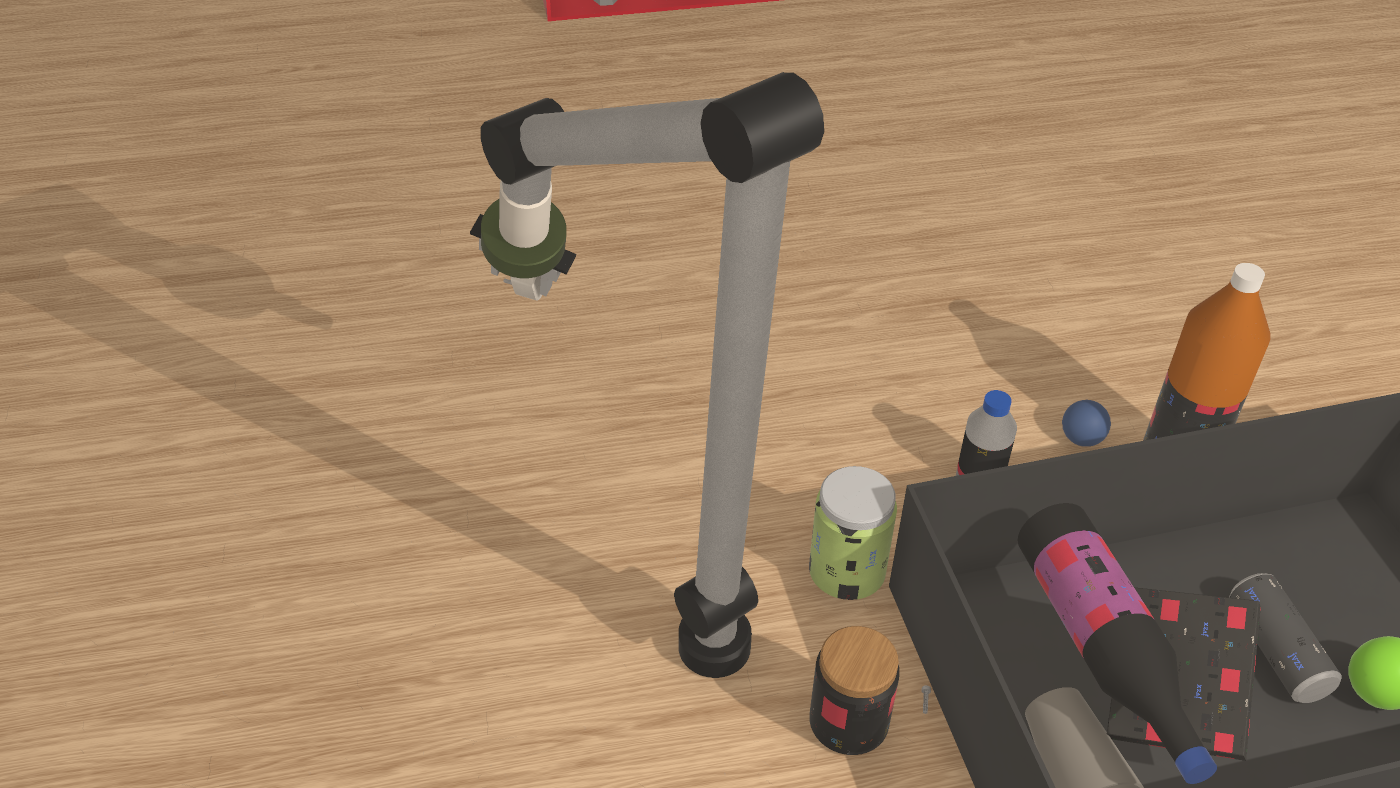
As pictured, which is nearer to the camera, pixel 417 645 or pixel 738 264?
pixel 738 264

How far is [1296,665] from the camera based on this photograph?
137.7 centimetres

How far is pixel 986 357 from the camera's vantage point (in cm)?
176.2

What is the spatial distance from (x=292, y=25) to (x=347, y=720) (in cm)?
139.8

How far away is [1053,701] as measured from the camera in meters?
1.31

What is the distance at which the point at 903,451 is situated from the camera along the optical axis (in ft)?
5.39

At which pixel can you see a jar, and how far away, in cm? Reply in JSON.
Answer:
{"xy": [852, 532], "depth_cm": 140.4}

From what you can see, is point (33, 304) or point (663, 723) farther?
point (33, 304)

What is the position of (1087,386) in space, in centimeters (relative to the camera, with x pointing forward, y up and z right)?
(172.6, 1.0, 49.3)

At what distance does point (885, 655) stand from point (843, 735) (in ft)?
0.31

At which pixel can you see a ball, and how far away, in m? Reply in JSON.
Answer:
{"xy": [1086, 423], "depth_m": 1.614}

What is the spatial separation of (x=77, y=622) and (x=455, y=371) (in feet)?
1.73

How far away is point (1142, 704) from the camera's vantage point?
1226 millimetres

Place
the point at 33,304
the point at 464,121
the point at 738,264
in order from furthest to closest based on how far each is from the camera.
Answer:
the point at 464,121
the point at 33,304
the point at 738,264

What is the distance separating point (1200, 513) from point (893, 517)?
0.39 meters

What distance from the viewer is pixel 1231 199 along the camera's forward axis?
2.01 meters

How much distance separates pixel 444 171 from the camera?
6.682 feet

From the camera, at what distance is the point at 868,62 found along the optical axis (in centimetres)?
226.4

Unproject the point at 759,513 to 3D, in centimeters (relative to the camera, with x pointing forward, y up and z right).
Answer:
(157.3, -13.9, 6.9)
